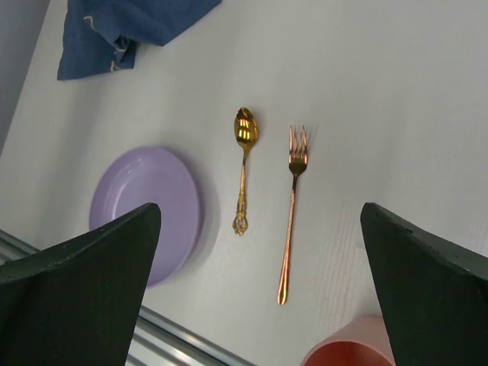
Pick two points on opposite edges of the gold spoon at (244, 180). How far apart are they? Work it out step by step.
Real span ≈ 15.8 cm
Endpoints: (244, 232), (246, 109)
Span in the image = √((246 − 244)² + (232 − 109)²) = 123 px
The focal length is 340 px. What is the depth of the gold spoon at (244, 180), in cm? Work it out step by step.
Depth = focal length × real span / span in the image = 340 × 15.8 / 123 = 43.7 cm
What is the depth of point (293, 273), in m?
0.403
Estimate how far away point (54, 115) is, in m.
0.626
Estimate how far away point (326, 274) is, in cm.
38.8
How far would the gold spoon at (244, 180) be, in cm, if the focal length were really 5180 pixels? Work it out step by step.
Depth = focal length × real span / span in the image = 5180 × 15.8 / 123 = 665.4 cm
